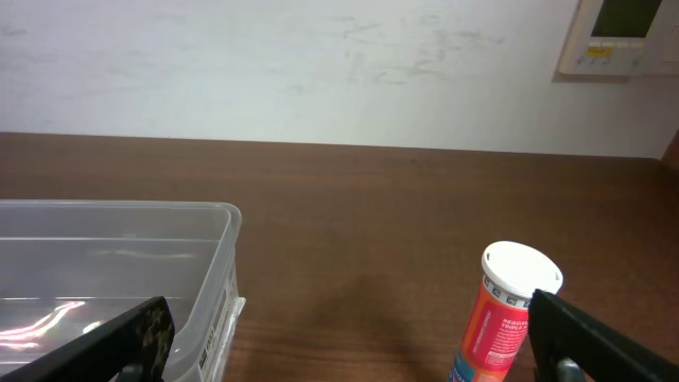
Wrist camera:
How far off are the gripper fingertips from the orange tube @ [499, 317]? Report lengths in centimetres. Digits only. 10.2
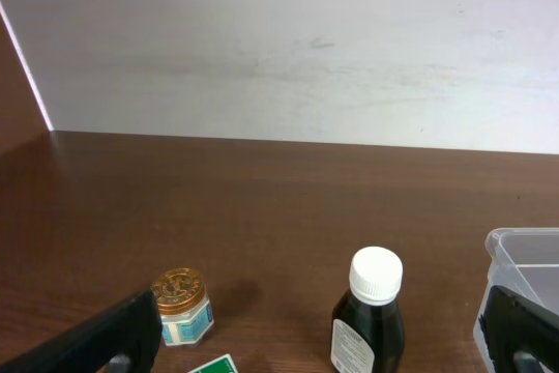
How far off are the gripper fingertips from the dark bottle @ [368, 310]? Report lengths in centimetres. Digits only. 11.0
